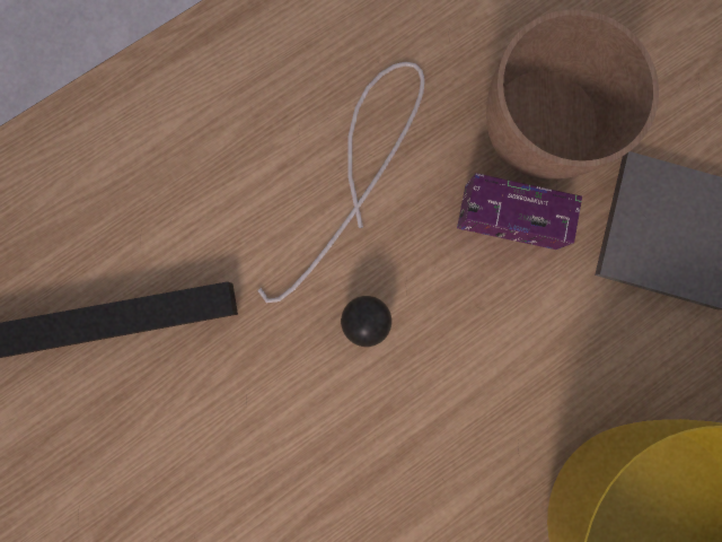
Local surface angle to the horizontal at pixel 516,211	0°
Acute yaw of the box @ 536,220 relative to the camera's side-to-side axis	12°
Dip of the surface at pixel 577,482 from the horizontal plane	82°
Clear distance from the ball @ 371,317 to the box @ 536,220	8.8 cm
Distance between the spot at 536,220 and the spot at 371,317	14.7 cm
